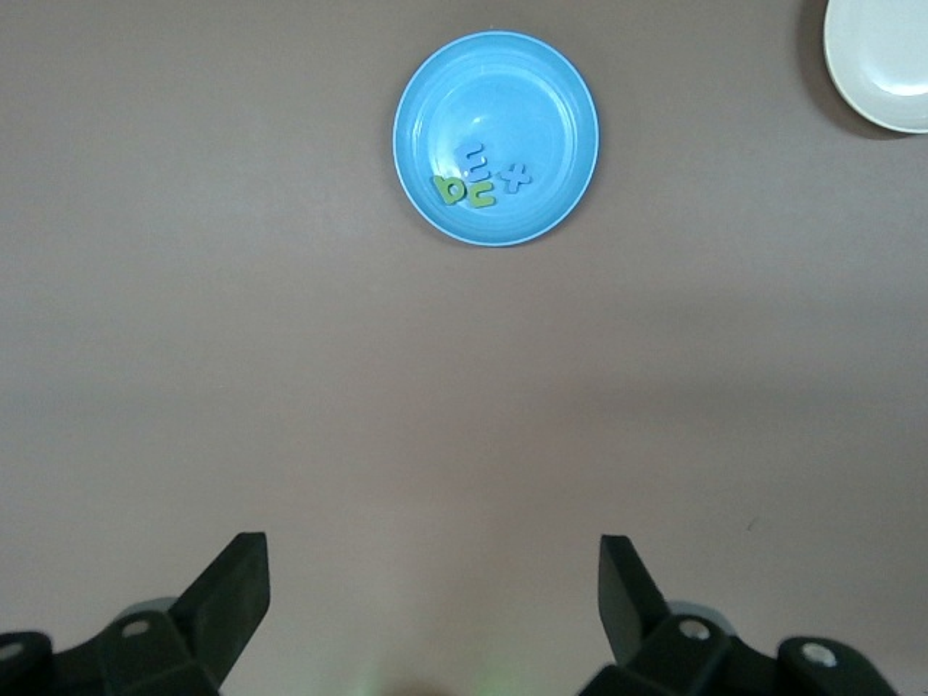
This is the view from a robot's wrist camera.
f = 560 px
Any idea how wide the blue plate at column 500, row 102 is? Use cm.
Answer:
20.0 cm.
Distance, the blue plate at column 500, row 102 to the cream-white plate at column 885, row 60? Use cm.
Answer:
36.6 cm.
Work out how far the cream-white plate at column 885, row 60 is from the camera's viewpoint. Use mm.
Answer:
531 mm.
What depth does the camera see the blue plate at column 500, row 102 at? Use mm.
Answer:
554 mm.
